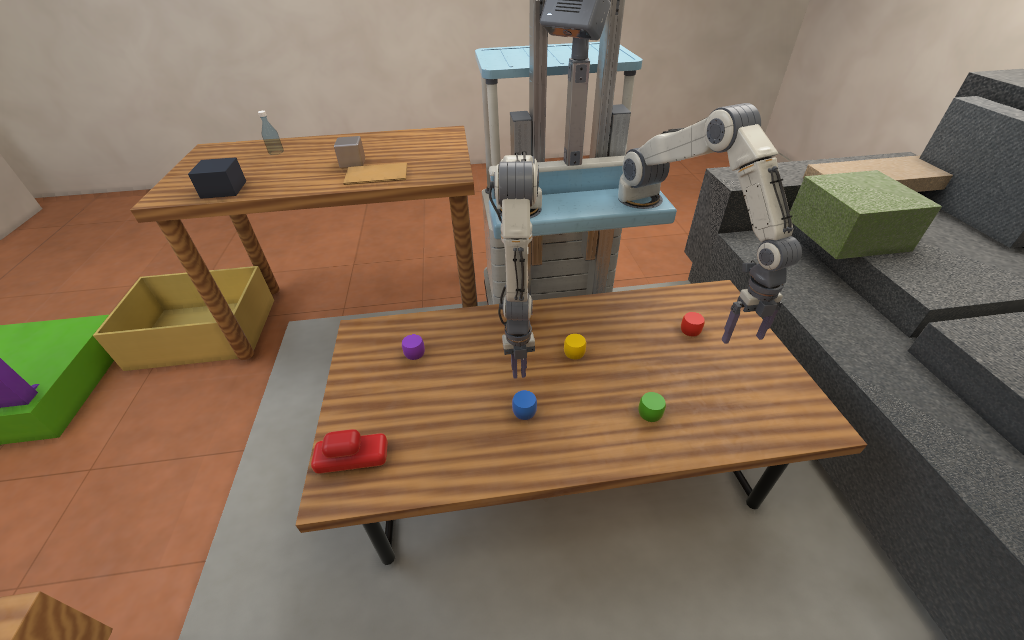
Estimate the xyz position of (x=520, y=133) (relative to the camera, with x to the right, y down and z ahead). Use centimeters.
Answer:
(2.5, -55.4, 136.0)

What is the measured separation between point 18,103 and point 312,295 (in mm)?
2590

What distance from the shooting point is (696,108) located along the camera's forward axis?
3631 millimetres

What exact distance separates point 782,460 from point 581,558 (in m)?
0.64

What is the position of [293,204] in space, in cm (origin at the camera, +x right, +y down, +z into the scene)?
(-75.9, -40.1, 159.2)

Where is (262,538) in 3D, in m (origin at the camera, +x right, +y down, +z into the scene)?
(-0.794, 0.695, 1.458)

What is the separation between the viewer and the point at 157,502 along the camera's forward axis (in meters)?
1.58

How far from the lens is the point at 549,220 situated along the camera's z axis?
1303 millimetres

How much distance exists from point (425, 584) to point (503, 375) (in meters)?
0.65

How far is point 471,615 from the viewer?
1.28 meters

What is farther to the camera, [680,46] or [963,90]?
[680,46]

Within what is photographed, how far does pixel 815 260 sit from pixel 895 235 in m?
0.28

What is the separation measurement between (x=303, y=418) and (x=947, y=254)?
8.098 feet

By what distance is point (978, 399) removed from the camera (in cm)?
126.2

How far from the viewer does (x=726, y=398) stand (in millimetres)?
1293

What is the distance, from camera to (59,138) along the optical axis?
3.17 m

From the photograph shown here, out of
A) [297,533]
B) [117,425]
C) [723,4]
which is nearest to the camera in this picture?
[297,533]

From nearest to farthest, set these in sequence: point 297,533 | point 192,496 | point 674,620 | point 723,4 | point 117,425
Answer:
point 674,620, point 297,533, point 192,496, point 117,425, point 723,4

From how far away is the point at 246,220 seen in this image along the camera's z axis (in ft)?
7.07

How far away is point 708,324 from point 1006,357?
0.76m

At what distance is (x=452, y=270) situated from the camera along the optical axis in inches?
101.39

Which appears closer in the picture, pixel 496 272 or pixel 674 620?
pixel 674 620
